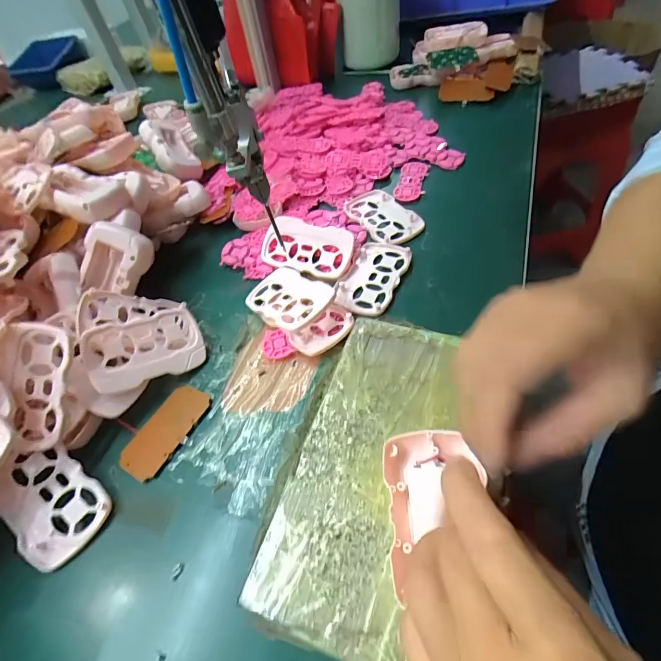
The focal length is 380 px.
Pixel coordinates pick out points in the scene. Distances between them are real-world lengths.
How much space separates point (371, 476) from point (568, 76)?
128.1 centimetres

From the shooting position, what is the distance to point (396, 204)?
1.385 ft

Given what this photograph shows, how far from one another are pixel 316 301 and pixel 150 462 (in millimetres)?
176

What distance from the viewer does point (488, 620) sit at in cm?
12.8

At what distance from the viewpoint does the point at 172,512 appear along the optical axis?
0.859ft

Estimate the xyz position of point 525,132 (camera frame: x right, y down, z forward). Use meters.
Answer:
(0.255, -0.258, 0.500)

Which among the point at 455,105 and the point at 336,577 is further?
the point at 455,105

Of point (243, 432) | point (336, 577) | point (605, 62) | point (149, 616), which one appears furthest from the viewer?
point (605, 62)

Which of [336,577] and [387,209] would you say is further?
[387,209]

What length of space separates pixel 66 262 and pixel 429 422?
326 mm

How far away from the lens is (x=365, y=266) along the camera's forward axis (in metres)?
0.377

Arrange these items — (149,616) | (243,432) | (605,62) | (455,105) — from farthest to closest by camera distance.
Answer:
(605,62) → (455,105) → (243,432) → (149,616)

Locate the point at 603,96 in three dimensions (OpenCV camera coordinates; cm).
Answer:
(69.4, -59.5, 97.6)

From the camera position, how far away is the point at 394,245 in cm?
38.7

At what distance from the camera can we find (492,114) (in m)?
0.535

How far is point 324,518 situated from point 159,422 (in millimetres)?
157

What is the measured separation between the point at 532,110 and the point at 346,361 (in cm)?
49.1

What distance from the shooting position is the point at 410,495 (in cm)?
21.5

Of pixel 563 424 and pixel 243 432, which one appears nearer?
pixel 563 424

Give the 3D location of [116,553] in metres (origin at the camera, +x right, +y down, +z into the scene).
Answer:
(-0.141, 0.146, 0.252)

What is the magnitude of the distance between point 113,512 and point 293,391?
14.9cm

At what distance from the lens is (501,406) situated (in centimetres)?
16.1

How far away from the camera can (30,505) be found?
260 millimetres
